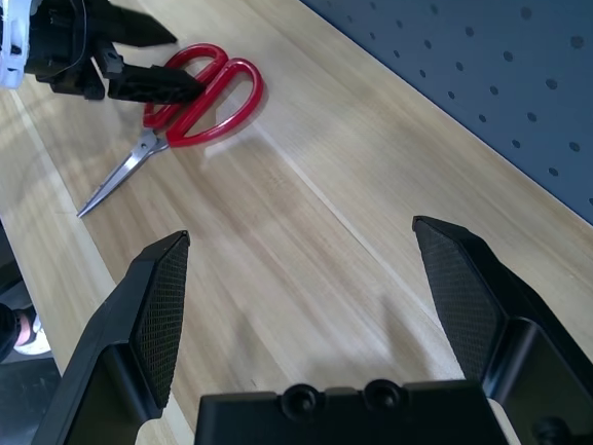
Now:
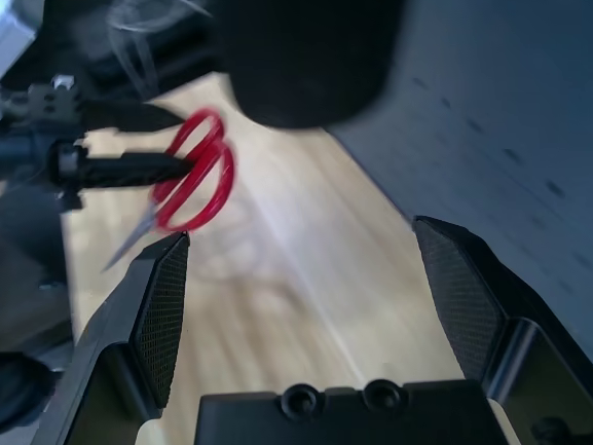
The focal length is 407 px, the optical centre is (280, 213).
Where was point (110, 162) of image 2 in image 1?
moved
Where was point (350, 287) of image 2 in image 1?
[292, 116]
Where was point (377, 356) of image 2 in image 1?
[330, 176]
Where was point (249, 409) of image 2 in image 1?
on the gripper
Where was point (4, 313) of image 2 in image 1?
out of view
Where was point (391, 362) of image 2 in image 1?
[345, 179]
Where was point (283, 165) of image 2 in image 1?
[197, 7]
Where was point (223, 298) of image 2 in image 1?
[155, 156]
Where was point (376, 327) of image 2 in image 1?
[325, 149]
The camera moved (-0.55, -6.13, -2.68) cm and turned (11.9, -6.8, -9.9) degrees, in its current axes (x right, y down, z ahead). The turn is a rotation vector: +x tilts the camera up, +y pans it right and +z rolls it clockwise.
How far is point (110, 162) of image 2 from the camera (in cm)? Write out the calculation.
Same point in image 1: it moved, so can't triangulate
Estimated depth ≈ 24.5 cm
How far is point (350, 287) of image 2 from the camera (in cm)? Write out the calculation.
Same point in image 1: (292, 116)
Lens distortion: small
Corrected for the turn = (292, 116) rotated by (-11.9, 6.8, 9.9) degrees = (349, 209)
Disparity in y = 209 − 287 = -78 px
Pixels from centre = 209 − 213 = -4 px
Depth = (focal length × move down − pixels from centre × move ahead) ÷ disparity = (407 × (-6.13) − (-4) × (-2.68)) ÷ (-78) = (-2494.91 − 10.72) ÷ (-78) = -2505.63 ÷ (-78) = 32.1 cm
